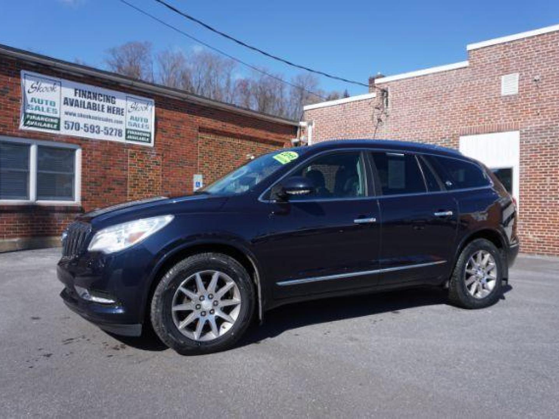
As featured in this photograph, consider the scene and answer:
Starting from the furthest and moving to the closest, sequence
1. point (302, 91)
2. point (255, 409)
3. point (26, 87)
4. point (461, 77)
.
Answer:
point (302, 91) > point (461, 77) > point (26, 87) > point (255, 409)

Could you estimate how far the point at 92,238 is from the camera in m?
3.57

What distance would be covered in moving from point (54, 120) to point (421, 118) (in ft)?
31.4

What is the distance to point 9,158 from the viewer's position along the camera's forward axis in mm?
10066

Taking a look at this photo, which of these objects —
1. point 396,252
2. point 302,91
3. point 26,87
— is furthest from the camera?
point 302,91

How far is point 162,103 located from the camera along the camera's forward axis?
1262 centimetres

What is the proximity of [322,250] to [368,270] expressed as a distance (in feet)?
1.88

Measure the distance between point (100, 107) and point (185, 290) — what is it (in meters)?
9.12

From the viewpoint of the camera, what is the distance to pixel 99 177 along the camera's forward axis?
11511mm

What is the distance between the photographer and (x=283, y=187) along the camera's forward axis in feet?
12.9

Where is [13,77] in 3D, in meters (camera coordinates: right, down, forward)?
(-5.61, -2.79, 9.90)

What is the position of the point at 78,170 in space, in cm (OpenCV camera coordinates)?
(-478, -92, 1114)

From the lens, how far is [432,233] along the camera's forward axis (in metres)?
4.73

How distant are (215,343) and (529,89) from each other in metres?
10.7

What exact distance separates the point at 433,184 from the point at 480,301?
4.74 feet

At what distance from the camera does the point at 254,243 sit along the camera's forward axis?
3810 mm

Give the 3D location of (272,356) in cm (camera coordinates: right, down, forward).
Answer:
(-6, 116, 366)

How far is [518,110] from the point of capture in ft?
37.1

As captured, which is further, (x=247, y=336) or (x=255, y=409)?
(x=247, y=336)

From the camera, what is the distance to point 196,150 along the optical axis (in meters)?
13.6

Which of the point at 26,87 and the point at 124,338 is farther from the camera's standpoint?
the point at 26,87

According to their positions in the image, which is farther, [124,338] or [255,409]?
[124,338]

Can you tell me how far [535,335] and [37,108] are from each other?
10.4 m
